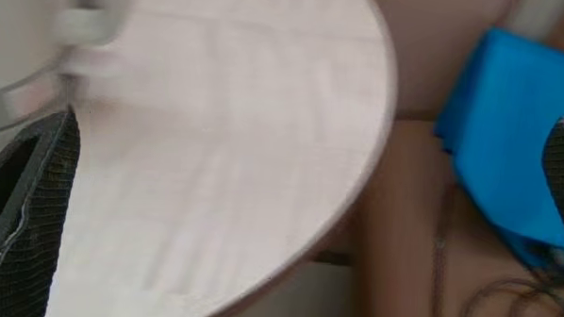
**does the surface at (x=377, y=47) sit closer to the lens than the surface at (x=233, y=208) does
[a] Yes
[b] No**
b

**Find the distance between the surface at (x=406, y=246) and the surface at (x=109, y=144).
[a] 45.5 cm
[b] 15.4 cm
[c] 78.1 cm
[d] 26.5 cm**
a

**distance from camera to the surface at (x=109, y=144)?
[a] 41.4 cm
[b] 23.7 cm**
a

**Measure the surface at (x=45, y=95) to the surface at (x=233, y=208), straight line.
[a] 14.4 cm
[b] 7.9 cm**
a

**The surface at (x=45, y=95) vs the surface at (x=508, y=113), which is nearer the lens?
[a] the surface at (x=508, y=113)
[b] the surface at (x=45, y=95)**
b

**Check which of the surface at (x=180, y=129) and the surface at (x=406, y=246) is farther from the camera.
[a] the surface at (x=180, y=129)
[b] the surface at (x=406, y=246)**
b

